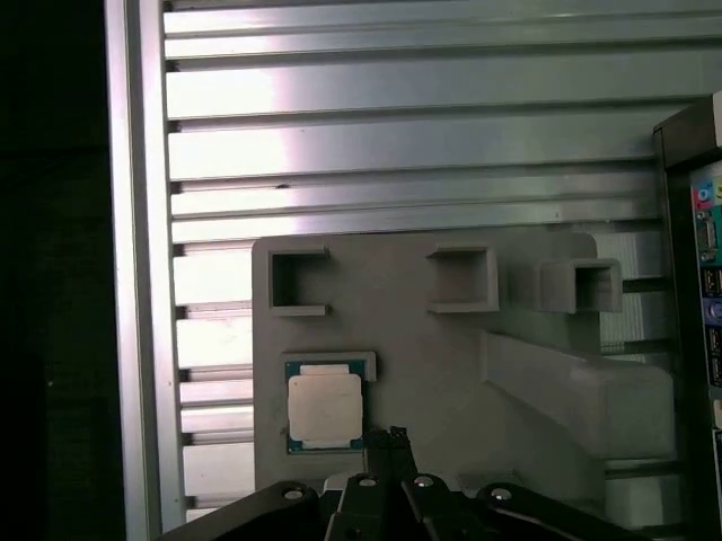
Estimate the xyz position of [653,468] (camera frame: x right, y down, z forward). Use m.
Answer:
(0.191, 0.125, 0.287)

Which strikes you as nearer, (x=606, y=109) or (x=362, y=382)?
(x=362, y=382)

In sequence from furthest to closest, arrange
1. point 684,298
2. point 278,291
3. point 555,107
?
1. point 555,107
2. point 684,298
3. point 278,291

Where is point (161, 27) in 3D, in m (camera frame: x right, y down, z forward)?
(-0.128, -0.161, 0.288)

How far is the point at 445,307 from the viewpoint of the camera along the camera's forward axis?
0.241m

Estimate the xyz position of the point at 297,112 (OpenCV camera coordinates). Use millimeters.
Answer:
(-40, -105, 288)

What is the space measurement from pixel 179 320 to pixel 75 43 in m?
1.180

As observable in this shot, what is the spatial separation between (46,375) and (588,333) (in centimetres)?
124.1

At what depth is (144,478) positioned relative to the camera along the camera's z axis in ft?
0.910

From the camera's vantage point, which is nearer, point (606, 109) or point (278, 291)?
point (278, 291)

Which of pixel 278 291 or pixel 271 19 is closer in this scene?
pixel 278 291

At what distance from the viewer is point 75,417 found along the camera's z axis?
1091mm

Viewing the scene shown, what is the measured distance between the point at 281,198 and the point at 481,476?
213mm

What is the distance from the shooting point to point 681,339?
271 mm

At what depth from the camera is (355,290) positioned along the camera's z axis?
0.914ft

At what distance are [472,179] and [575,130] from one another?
0.252 feet

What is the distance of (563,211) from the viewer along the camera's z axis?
290 millimetres

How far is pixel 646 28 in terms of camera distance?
0.966 ft

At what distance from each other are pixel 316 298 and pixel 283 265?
2.9 cm

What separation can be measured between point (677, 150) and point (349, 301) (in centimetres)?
21.6

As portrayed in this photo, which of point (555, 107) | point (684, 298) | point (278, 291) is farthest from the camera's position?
point (555, 107)

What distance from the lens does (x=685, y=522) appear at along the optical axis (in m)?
0.286

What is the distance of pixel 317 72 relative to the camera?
0.289m
